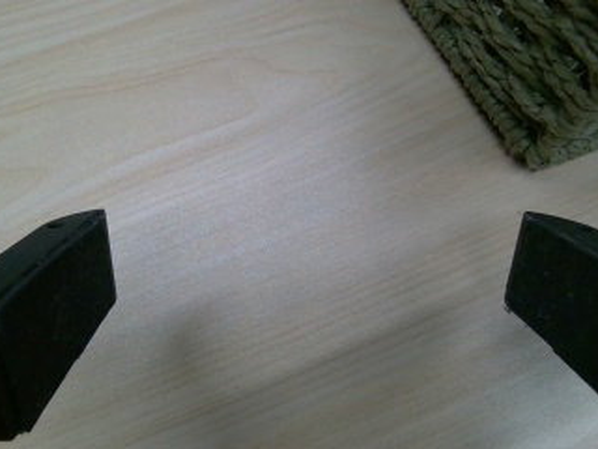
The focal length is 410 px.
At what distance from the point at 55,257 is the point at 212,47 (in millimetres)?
113

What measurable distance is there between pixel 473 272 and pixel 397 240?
2.4cm

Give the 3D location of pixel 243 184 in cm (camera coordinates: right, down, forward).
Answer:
(-1.8, -1.3, 13.4)

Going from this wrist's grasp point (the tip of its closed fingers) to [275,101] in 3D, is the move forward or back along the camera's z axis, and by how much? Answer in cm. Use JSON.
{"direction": "forward", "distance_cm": 3.3}

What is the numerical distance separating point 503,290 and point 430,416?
42 mm

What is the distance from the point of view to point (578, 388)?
0.112 m

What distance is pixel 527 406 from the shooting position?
0.361 ft

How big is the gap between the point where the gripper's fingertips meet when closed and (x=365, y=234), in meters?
0.022

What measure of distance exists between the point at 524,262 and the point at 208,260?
8.4 cm

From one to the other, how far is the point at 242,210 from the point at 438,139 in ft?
0.232

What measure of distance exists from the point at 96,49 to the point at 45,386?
0.443 ft

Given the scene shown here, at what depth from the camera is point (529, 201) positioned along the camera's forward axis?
0.431ft

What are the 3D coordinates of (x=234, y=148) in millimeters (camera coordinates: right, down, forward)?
(-22, -26, 138)

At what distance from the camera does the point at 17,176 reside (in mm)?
135

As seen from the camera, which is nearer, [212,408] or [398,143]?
[212,408]

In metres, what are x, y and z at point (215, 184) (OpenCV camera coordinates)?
(-0.028, -0.013, 0.134)

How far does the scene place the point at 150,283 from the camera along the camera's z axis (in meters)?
0.122

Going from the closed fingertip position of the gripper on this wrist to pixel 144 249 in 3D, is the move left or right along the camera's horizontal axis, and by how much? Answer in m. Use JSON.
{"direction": "left", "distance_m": 0.054}

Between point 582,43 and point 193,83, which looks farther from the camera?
point 193,83

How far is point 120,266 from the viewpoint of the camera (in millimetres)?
124

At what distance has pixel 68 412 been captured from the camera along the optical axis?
109 mm

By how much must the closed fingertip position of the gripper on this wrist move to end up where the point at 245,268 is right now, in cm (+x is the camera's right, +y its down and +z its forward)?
(-2.2, 1.1, 1.2)

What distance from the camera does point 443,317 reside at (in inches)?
4.67

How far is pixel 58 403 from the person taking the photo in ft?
0.359

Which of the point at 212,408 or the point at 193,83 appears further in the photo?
the point at 193,83
